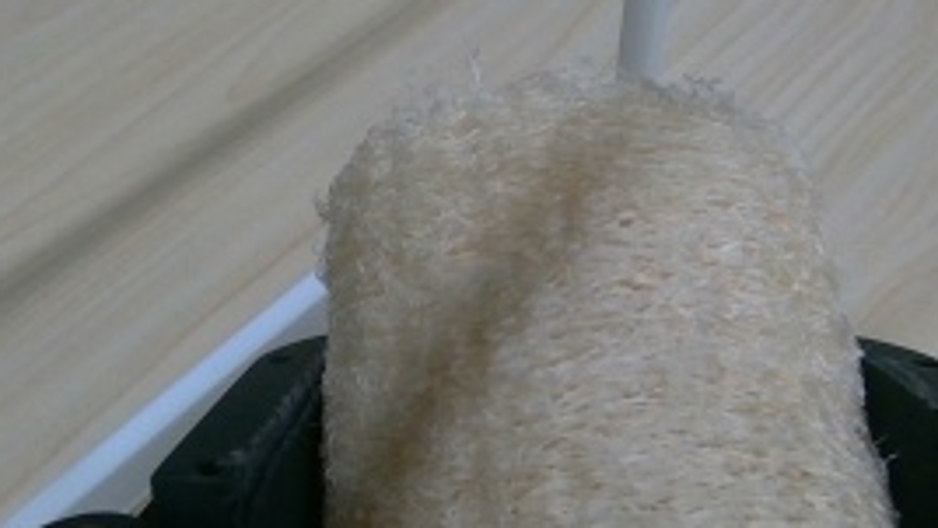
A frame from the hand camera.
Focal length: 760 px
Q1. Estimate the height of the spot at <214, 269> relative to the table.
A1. 0.0 inches

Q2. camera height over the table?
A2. 5.9 inches

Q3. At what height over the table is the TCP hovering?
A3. 1.8 inches

